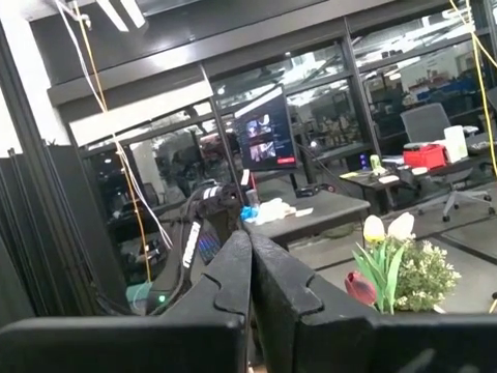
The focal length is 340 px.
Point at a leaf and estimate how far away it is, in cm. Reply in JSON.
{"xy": [393, 269], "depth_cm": 59.1}
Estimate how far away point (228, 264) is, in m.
0.08
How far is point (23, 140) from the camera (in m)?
0.70
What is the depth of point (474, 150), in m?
2.26
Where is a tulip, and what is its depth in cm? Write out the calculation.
Position in the image: (373, 228)
Opposite edges: (374, 216), (374, 241)
Size in the image = 241 - 216 = 25 px
Physical size ~ 4.5 cm
Depth = focal length * physical size / size in the image = 340 * 4.5 / 25 = 61.2 cm
